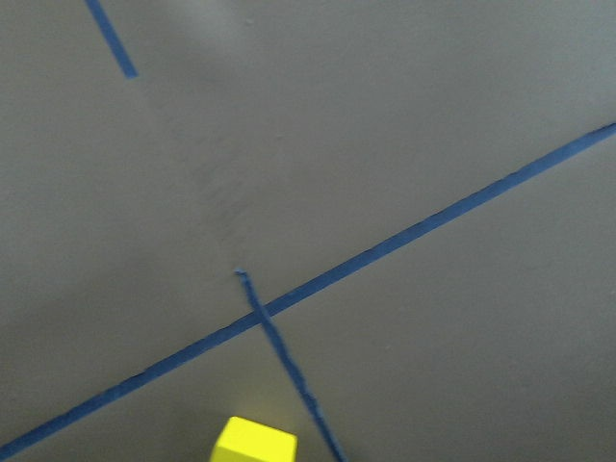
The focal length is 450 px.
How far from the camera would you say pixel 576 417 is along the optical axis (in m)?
0.32

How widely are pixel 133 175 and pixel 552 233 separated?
31.6 cm

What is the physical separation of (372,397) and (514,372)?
103 mm

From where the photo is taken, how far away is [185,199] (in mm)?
338

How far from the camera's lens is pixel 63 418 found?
1.081 ft

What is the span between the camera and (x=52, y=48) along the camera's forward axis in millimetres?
349

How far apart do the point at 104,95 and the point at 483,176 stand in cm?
29.5

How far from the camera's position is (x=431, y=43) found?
34.1cm

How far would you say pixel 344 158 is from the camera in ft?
1.10

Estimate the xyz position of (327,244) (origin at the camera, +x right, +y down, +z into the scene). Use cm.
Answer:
(1.4, 0.8, 33.3)

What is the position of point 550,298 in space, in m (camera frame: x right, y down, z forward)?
(0.176, 0.048, 0.326)

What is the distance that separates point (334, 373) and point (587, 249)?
20.6 centimetres

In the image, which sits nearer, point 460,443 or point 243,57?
point 460,443

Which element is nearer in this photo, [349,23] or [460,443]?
[460,443]

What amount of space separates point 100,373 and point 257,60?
0.26m

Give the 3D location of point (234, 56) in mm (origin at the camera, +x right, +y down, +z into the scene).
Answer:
(-57, -136, 344)

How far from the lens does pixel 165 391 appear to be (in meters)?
0.33

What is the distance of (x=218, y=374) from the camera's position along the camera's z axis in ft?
1.08

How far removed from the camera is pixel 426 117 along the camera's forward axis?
337mm

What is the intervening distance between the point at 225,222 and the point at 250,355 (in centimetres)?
10.0
